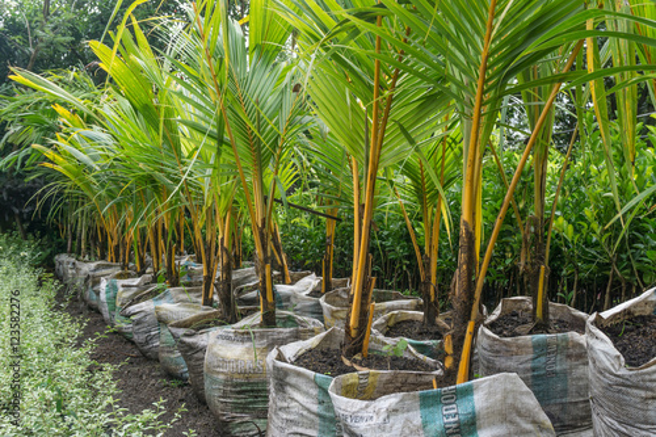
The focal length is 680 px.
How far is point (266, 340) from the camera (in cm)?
193.5
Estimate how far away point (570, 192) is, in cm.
207.2
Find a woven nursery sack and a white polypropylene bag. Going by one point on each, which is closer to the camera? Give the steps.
Woven nursery sack: at (436, 407), depth ≈ 134.8 cm
White polypropylene bag: at (308, 387), depth ≈ 157.2 cm
Depths: 134.8 < 157.2
Closer to the camera: woven nursery sack
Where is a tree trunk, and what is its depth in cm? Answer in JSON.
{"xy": [462, 294], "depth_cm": 136.4}
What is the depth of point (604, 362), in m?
1.413
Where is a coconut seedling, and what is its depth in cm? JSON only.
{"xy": [427, 208], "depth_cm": 201.9}
